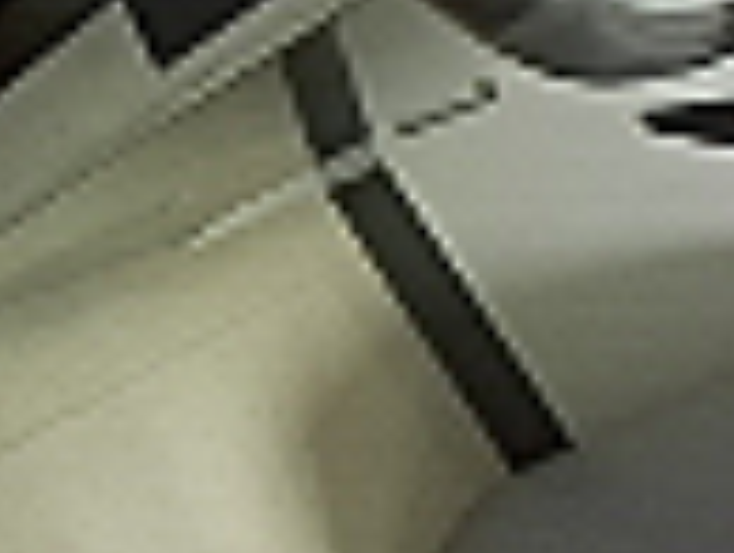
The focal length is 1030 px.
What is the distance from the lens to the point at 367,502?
1353 millimetres

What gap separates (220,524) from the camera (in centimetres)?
116.0

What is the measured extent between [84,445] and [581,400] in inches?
29.77

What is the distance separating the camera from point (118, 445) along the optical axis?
3.612 feet

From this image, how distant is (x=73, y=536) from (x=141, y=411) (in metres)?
0.17

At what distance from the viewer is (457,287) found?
155.9 centimetres

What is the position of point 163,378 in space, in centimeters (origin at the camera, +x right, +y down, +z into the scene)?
(-23.9, 12.0, 119.4)

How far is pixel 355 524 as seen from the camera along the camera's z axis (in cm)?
132.2

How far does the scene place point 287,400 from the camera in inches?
52.46

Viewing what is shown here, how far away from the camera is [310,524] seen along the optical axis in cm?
126.3

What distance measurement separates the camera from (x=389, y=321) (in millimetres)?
1580

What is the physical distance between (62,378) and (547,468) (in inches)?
26.39

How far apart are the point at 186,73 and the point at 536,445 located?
132.4 centimetres

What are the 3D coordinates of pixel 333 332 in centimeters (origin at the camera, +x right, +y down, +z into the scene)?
(-5.2, 7.8, 146.8)

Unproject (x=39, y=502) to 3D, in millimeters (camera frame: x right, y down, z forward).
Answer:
(-325, 226, 999)

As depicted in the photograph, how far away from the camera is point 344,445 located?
4.498 ft
